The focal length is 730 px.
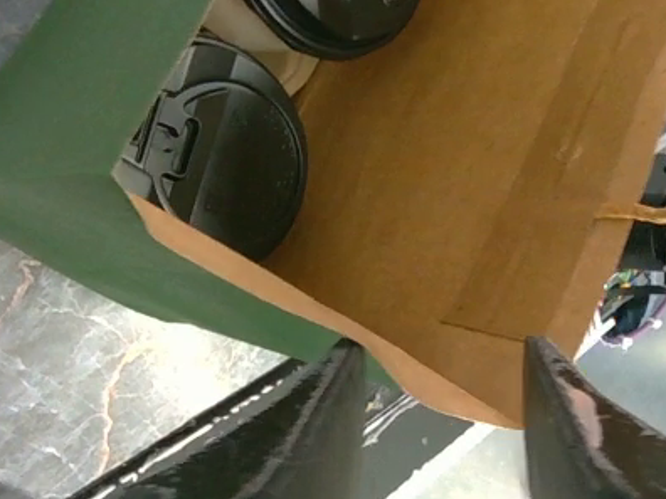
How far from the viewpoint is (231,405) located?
42.1 cm

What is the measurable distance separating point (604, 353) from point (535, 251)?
0.446 metres

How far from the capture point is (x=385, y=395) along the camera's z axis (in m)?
0.476

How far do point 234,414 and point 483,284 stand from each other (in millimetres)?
248

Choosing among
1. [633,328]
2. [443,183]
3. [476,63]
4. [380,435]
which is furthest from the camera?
[633,328]

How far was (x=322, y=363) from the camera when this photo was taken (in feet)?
0.423

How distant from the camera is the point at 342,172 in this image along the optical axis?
307 millimetres

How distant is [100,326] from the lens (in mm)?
382

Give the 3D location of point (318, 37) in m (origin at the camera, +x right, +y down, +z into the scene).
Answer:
(-0.004, -0.082, 0.289)

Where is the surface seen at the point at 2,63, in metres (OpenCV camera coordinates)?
(-0.146, -0.084, 0.354)

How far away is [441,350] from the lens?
8.31 inches

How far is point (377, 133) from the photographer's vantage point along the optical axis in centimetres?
29.9

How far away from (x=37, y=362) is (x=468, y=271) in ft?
0.781

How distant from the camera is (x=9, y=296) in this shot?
361 millimetres

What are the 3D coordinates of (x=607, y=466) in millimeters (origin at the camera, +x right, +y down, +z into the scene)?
(31, 25, 78)

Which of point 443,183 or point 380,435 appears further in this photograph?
point 380,435

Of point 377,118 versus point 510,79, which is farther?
point 377,118

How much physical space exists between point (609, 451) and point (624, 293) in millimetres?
563

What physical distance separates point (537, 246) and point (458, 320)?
32mm

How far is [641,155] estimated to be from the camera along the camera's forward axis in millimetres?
188

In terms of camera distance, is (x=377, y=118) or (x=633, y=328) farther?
(x=633, y=328)

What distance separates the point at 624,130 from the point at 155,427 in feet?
0.972

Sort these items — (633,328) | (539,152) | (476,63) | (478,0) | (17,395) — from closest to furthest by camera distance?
(539,152) → (476,63) → (478,0) → (17,395) → (633,328)
